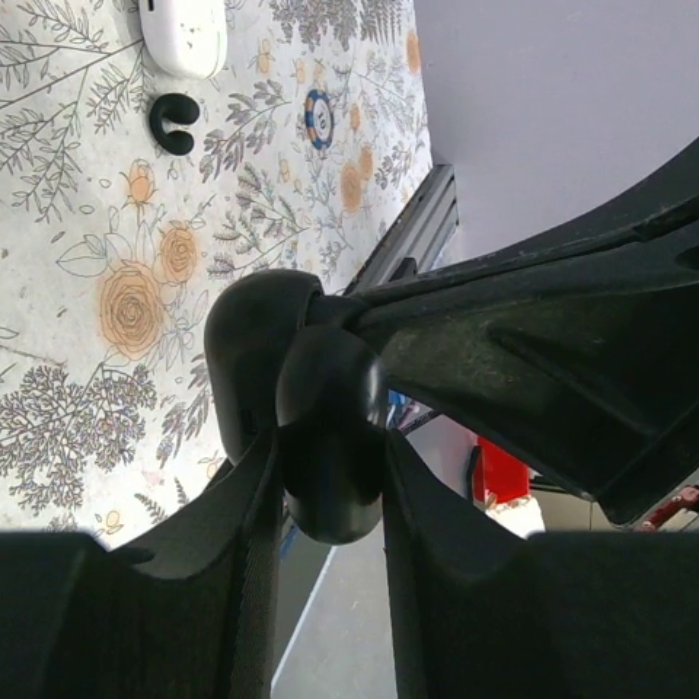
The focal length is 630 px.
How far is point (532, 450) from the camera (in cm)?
15.9
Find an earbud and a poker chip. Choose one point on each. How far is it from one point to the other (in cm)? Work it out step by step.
Earbud: at (174, 108), depth ≈ 28.0 cm
Poker chip: at (319, 120), depth ≈ 43.2 cm
Gap in the image plane ≈ 7.8 cm
Depth gap = 43.2 − 28.0 = 15.2 cm
Distance = √(gap in the image plane² + depth gap²) = √(7.8² + 15.2²) = 17.1 cm
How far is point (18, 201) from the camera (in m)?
0.219
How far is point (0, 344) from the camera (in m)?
0.215
